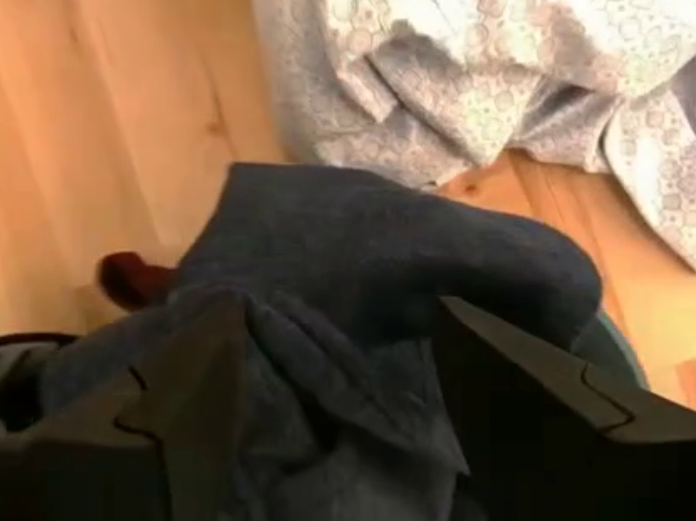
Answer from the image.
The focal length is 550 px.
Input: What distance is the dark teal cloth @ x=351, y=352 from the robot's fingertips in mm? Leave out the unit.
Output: 7
